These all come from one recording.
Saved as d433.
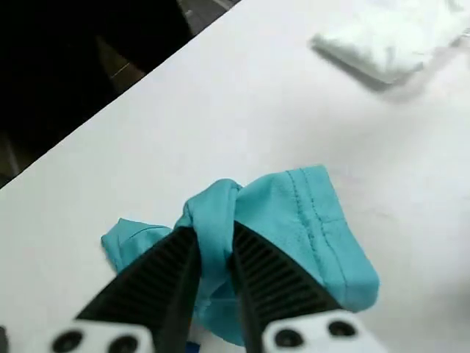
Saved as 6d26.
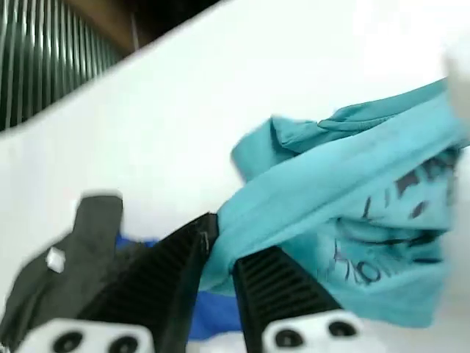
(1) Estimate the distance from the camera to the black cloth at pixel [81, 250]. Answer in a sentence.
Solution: I'd say 357 mm.
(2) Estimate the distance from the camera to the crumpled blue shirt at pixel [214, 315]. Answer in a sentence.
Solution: The depth is 296 mm.
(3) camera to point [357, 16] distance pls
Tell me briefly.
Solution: Roughly 351 mm.
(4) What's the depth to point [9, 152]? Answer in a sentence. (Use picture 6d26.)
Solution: That's 548 mm.
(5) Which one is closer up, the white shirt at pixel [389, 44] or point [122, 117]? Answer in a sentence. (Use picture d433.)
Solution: Pretty sure it's the white shirt at pixel [389, 44].
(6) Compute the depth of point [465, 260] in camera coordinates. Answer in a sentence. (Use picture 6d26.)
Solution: It's roughly 250 mm from the lens.
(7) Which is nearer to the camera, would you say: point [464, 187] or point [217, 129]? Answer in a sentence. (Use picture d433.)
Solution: That's point [464, 187].
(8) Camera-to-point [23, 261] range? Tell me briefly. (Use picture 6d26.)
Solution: Maybe 450 mm.
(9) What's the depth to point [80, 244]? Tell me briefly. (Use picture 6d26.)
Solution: Looks like 360 mm.
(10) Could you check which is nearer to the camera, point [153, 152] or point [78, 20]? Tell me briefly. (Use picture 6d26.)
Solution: Point [153, 152].
